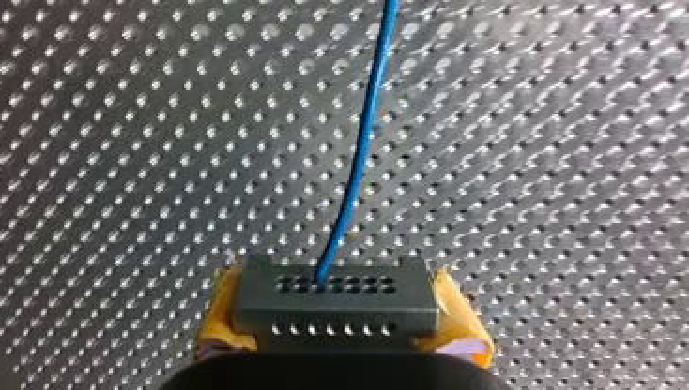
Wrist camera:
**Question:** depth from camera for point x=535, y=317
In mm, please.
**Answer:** Approximately 418 millimeters.

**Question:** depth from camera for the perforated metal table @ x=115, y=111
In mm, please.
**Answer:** Approximately 349 millimeters.

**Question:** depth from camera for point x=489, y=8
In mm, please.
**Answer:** Approximately 318 millimeters.

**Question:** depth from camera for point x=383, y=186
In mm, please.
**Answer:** Approximately 370 millimeters.

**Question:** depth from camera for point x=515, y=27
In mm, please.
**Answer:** Approximately 325 millimeters.

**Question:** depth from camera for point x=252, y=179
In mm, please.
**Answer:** Approximately 369 millimeters.

